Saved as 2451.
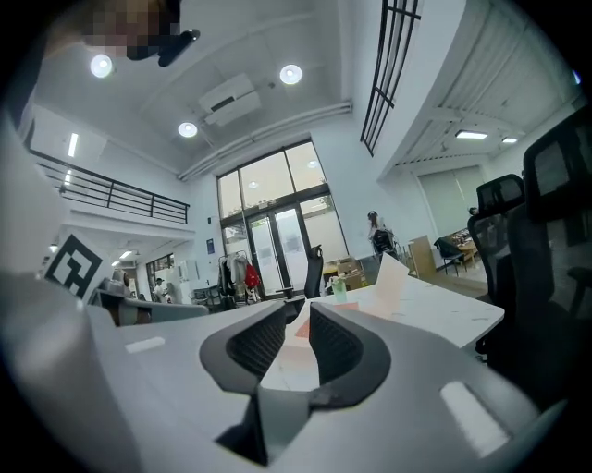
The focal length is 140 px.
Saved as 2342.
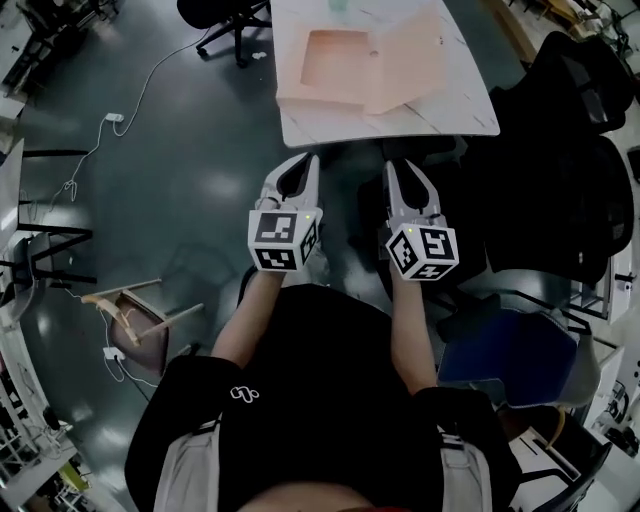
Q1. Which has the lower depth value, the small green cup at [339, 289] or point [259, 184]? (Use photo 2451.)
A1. the small green cup at [339, 289]

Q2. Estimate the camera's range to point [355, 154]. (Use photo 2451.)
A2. ~3.16m

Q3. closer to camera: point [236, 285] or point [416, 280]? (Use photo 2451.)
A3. point [416, 280]

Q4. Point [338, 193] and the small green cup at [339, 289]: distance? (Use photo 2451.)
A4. ~2.92m

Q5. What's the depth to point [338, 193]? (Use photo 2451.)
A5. ~3.24m

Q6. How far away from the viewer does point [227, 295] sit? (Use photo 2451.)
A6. ~3.26m

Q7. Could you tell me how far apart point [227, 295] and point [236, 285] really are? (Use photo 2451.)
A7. ~0.38m

